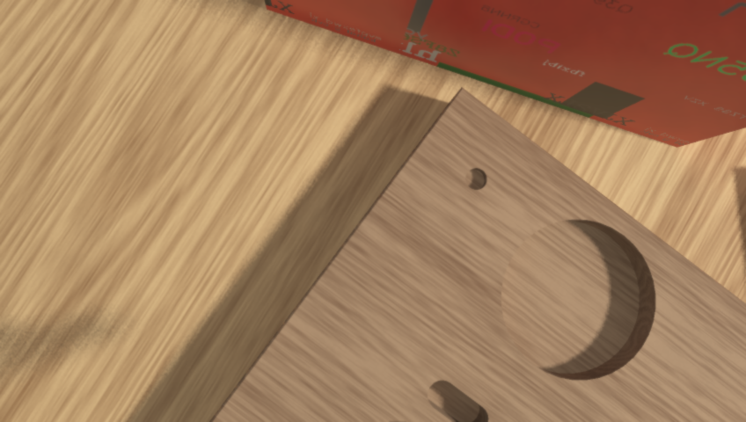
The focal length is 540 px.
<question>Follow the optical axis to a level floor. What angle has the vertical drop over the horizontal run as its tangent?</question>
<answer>about 84 degrees</answer>
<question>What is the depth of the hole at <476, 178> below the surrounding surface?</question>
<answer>about 0.3 cm</answer>
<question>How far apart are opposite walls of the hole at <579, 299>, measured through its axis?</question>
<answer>about 4.7 cm</answer>
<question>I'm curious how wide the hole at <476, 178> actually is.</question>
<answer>about 0.7 cm</answer>
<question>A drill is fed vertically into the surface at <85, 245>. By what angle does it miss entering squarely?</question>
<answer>about 0 degrees</answer>
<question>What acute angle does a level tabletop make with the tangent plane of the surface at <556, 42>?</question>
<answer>about 90 degrees</answer>
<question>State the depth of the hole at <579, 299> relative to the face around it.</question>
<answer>about 0.9 cm</answer>
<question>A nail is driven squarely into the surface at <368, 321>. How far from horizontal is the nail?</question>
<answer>about 90 degrees</answer>
